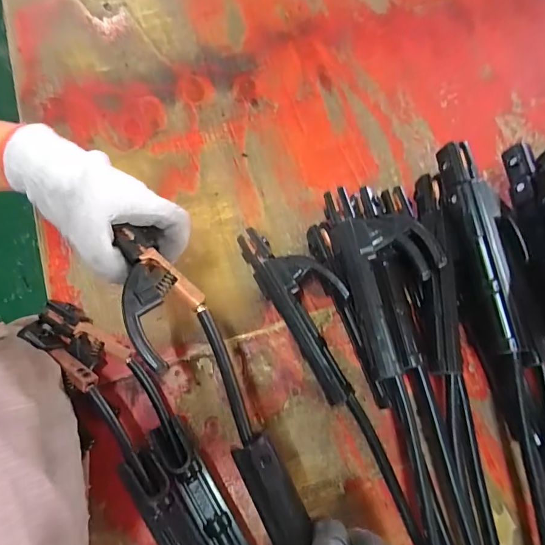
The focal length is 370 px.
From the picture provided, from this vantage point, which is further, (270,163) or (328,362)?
(270,163)

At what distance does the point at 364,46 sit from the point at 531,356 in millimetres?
441

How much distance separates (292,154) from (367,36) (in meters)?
0.223

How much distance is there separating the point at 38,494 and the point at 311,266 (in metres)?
0.281

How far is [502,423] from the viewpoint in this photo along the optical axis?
36.8 cm

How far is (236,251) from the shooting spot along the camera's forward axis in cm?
41.9

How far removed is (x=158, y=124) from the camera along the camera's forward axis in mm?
471

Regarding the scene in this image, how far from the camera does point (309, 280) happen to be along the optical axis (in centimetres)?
41.1

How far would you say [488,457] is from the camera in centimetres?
36.6

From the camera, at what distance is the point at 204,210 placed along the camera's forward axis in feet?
1.419

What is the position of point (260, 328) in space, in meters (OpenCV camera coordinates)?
(-0.014, 0.060, 0.392)

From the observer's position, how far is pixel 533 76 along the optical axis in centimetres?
51.6

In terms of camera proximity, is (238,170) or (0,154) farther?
(238,170)

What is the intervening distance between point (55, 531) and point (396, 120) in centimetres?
53.3

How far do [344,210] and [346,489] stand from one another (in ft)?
0.897

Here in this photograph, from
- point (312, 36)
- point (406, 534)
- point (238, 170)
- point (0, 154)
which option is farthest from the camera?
point (312, 36)

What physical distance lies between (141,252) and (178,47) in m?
0.363

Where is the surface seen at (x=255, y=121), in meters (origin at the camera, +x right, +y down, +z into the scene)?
(-0.023, -0.187, 0.477)

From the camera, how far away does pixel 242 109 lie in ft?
1.572

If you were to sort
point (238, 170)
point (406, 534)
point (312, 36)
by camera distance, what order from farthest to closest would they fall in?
1. point (312, 36)
2. point (238, 170)
3. point (406, 534)

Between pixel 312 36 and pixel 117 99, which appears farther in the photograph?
pixel 312 36

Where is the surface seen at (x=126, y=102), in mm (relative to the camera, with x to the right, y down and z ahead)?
(-187, -216, 483)

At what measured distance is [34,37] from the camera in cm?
53.4
